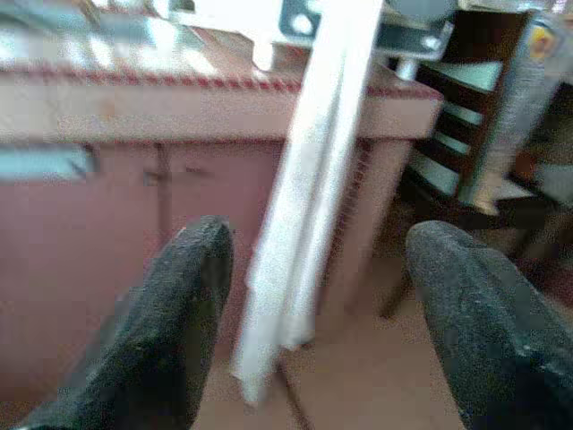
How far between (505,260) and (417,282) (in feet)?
0.077

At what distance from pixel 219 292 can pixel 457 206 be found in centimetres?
93.2

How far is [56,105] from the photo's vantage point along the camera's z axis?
37.6cm

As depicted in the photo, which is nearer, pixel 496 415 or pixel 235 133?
pixel 496 415

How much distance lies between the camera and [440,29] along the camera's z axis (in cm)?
56.4

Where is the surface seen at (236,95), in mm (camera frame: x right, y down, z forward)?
(-59, -146, 455)

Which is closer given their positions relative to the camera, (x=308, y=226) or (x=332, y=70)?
(x=332, y=70)

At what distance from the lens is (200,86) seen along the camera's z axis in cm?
43.6

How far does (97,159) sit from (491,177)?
0.897m

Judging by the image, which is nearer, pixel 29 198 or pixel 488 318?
pixel 488 318

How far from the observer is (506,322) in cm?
6.0

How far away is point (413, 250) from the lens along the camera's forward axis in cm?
9.7

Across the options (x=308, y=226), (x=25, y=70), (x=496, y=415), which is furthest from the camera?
(x=308, y=226)

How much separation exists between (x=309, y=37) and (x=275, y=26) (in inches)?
1.94

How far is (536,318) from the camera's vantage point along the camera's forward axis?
60 millimetres

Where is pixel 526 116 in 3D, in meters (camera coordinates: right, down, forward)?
(0.586, -0.225, 0.851)

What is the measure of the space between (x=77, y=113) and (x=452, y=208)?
2.735 ft

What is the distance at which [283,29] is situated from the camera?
1.504 ft

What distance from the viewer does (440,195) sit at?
3.017 ft

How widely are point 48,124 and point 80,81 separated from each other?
0.058m

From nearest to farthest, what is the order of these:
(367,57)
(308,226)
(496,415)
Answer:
(496,415), (367,57), (308,226)

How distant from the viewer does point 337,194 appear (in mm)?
544

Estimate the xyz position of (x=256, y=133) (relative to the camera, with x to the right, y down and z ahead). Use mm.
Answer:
(-37, -107, 495)
